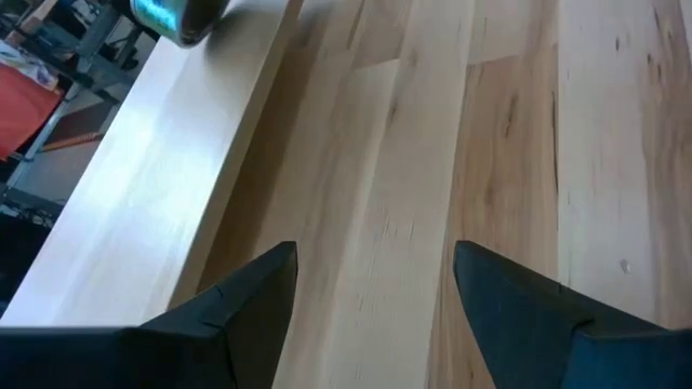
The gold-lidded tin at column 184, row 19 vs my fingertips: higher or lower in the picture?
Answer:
higher
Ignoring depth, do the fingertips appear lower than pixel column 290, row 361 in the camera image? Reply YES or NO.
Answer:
NO
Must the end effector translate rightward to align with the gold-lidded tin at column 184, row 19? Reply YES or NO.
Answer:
NO
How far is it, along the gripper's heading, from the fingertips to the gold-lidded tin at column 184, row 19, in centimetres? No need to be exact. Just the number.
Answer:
16
